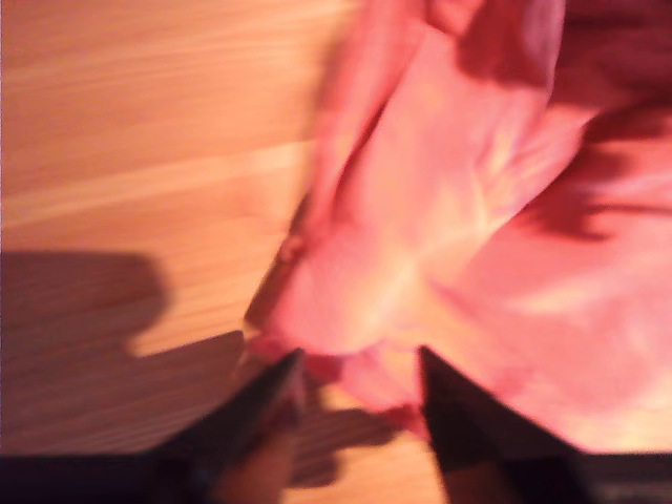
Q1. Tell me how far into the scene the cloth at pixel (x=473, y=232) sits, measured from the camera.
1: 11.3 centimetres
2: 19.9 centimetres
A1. 2

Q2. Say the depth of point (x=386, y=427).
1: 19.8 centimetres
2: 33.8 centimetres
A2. 1

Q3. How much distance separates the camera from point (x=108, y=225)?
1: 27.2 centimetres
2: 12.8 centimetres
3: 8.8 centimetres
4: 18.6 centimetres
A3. 4

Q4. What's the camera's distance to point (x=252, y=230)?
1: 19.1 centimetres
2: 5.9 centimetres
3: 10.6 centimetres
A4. 1

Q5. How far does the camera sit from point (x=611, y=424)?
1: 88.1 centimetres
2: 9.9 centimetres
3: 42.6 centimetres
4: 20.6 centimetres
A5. 4

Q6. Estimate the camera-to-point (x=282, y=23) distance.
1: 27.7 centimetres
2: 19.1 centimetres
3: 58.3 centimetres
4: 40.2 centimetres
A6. 2

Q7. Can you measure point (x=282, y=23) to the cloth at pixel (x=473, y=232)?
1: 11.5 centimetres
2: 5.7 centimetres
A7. 1

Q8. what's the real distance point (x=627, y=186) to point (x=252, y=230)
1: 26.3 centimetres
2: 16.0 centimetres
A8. 2

